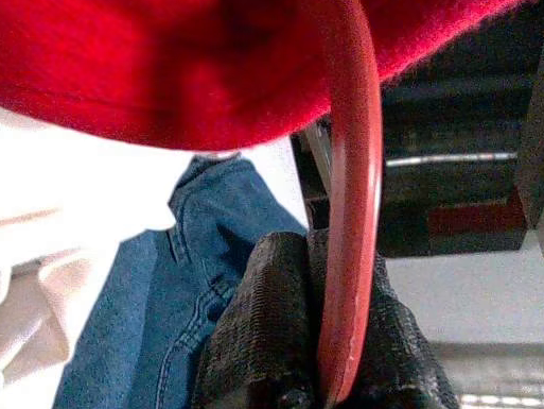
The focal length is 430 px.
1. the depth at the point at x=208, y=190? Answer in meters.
0.304 m
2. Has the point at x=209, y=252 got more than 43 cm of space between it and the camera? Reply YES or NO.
NO
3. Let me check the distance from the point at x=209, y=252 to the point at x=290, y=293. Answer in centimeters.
25.0 cm
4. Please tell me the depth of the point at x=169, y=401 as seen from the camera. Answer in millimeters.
254 mm
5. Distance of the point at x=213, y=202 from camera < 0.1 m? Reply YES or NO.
NO
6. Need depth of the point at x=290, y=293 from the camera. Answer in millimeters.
67 mm
